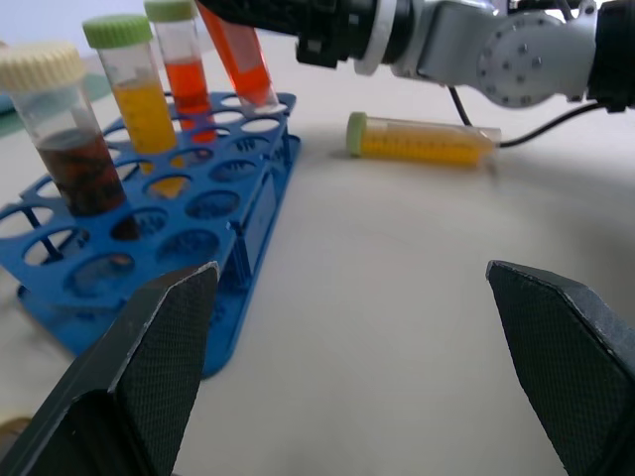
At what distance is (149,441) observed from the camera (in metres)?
0.063

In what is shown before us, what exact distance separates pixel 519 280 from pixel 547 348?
16 millimetres

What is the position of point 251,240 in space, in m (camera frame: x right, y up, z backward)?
(-0.035, -0.001, -0.205)

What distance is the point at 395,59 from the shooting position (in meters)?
0.271

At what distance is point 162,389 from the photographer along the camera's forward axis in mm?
68

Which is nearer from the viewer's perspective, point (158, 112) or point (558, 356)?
point (558, 356)

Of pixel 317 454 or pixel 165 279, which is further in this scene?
pixel 317 454

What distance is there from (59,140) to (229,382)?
131 millimetres

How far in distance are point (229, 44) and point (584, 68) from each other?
0.228 meters

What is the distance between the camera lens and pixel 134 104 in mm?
233

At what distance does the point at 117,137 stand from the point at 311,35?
173 mm

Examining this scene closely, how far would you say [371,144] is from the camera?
1.044 feet

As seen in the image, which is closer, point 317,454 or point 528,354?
point 528,354

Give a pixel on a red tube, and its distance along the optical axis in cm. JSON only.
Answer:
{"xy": [184, 72], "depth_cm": 29.1}

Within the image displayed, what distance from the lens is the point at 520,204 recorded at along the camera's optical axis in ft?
0.859

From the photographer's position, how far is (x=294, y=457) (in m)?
0.142

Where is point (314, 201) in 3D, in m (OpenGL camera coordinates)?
(-0.003, 0.026, -0.276)

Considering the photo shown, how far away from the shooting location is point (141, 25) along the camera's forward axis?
21.3 cm
